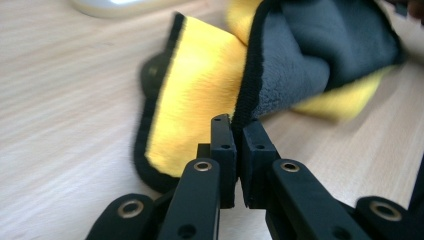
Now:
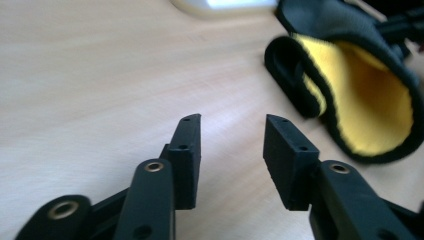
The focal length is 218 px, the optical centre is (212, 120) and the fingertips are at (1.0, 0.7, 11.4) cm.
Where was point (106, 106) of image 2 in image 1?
out of view
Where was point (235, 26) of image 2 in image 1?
[153, 19]
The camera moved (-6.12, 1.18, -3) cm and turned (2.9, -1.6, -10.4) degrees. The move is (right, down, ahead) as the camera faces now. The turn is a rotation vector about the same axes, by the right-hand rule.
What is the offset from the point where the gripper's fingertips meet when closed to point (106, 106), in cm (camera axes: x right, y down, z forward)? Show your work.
In image 1: out of view, so can't triangulate
Depth ≈ 14.4 cm
Right of the camera = (x − centre x) × depth / focal length = (106 − 212) × 14.4 / 218 = -7.0 cm
Down from the camera = (y − centre y) × depth / focal length = (106 − 120) × 14.4 / 218 = -0.9 cm
From the fingertips = (right, down, depth) − fingertips = (-7.0, -0.9, 14.4) − (1.0, 0.7, 11.4) = (-8.0, -1.6, 3.0) cm
Between the fingers? no
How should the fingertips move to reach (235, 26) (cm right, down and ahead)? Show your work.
In image 1: (153, 19)
Lens distortion: small
With the camera's turn undone = (153, 19) rotated by (-2.9, 1.6, 10.4) degrees = (178, 24)
Parallax in x = 178 − 235 = -57 px
Pixels from centre = 178 − 212 = -34 px
Depth = (focal length × move right − pixels from centre × move ahead) / parallax = (218 × (-6.12) − (-34) × (-3)) / (-57) = (-1334.16 − 102) / (-57) = -1436.16 / (-57) = 25.2 cm
Right of the camera = (x − centre x) × depth / focal length = (235 − 212) × 25.2 / 218 = 2.7 cm
Down from the camera = (y − centre y) × depth / focal length = (26 − 120) × 25.2 / 218 = -10.9 cm
From the fingertips = (right, down, depth) − fingertips = (2.7, -10.9, 25.2) − (1.0, 0.7, 11.4) = (1.7, -11.6, 13.8) cm
Between the fingers? no
